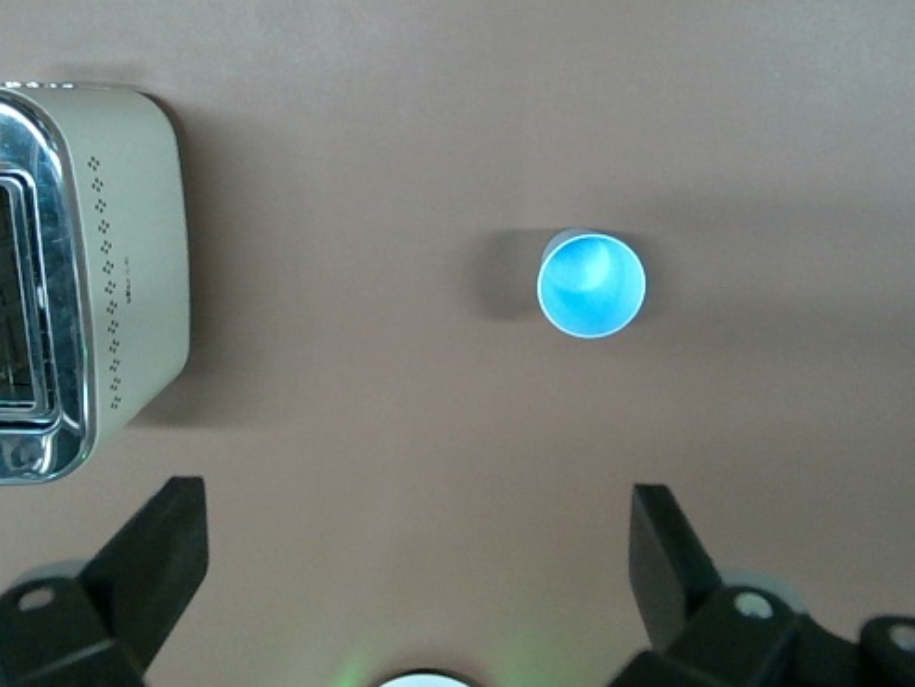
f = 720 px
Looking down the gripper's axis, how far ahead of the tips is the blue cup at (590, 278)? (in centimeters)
The blue cup at (590, 278) is 43.2 cm ahead.
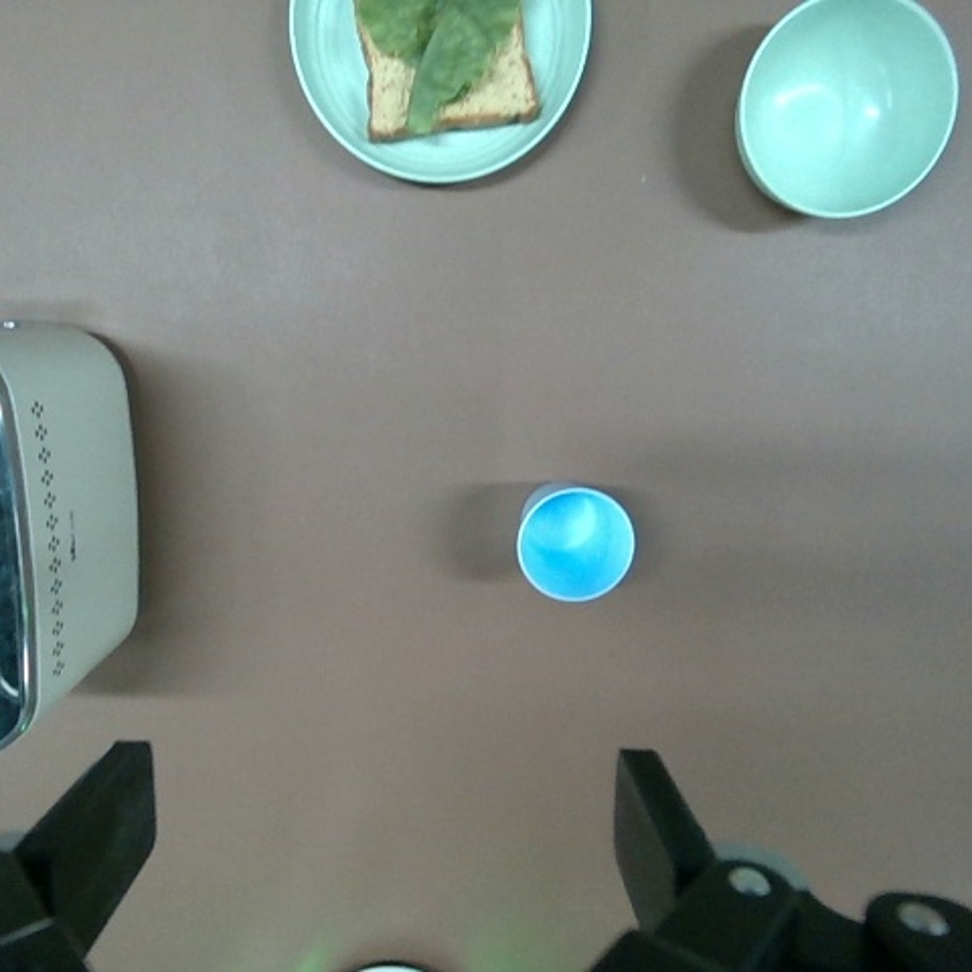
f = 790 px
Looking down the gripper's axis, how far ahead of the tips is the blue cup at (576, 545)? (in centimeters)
The blue cup at (576, 545) is 43.1 cm ahead.
